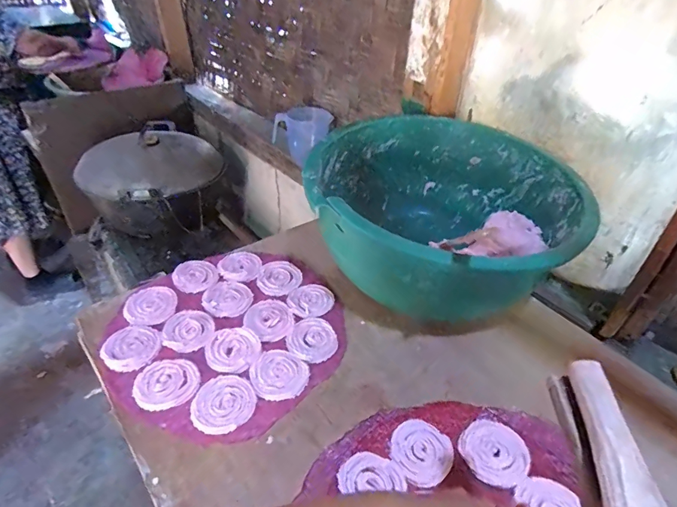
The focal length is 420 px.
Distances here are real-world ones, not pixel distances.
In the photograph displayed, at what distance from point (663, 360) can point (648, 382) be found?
18.5cm

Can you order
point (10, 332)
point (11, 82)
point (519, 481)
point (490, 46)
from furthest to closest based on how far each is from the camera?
point (10, 332) → point (11, 82) → point (490, 46) → point (519, 481)

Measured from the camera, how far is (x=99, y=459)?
1377 mm

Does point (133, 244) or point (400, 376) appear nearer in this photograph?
point (400, 376)

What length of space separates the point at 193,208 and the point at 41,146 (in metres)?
0.748

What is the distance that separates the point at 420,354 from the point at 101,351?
1.504 ft

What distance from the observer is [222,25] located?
1.604 meters

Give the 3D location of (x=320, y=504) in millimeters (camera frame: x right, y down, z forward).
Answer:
(-14, 200, 333)

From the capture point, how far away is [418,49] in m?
0.831

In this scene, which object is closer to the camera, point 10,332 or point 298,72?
point 298,72

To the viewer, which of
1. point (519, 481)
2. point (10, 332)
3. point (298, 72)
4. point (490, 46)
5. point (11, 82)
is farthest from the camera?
point (10, 332)

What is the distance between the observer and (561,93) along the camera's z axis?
0.718 m

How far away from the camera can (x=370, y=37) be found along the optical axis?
1054mm

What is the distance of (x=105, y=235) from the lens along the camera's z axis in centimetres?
139.5

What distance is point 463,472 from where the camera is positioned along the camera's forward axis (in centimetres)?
49.0

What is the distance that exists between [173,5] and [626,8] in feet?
6.250

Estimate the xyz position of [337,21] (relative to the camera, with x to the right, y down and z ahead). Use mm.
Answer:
(-3, -617, 1111)

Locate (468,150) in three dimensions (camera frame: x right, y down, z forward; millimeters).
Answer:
(263, -208, 847)

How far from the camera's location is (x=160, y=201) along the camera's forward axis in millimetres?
1316

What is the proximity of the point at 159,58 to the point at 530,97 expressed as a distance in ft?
4.739

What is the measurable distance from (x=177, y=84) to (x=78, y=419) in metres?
1.346

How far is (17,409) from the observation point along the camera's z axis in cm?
152.2

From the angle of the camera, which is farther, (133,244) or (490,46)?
(133,244)
